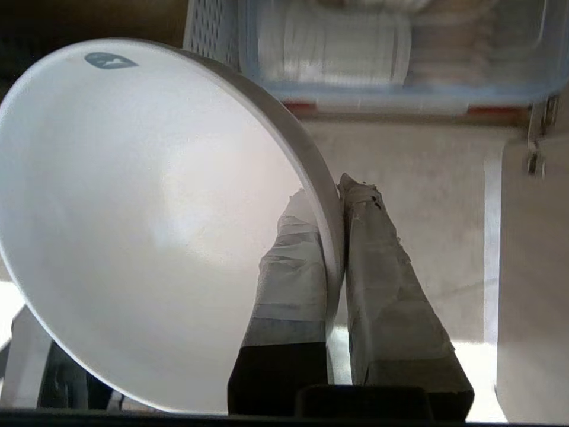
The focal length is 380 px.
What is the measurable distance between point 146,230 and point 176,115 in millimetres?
51

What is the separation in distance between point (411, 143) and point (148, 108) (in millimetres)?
566

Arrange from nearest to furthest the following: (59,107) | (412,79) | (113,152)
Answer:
(59,107), (113,152), (412,79)

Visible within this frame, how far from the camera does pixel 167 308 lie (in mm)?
156

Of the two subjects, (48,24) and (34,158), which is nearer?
(34,158)

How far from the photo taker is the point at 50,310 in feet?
0.444

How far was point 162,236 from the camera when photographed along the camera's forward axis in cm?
16.2

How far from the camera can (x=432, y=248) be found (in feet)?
2.107

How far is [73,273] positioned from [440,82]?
32.5cm

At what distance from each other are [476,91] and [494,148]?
1.061ft

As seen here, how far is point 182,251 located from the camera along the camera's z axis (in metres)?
0.164

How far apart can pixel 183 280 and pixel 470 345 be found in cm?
63.9

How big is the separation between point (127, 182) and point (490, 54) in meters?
0.331

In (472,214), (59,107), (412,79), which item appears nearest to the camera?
(59,107)

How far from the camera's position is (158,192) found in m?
0.157

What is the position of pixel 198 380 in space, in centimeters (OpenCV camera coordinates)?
(-3.1, 6.1, 14.0)

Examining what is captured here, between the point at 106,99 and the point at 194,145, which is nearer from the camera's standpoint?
the point at 106,99

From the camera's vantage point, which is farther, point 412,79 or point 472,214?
point 472,214

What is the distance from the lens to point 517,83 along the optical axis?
31.7 cm

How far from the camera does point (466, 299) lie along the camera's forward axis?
638mm

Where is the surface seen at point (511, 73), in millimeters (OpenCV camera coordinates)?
(197, -122, 321)

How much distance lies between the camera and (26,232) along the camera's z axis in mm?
131

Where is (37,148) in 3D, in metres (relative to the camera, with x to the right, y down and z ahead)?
(-0.079, -0.021, 0.126)
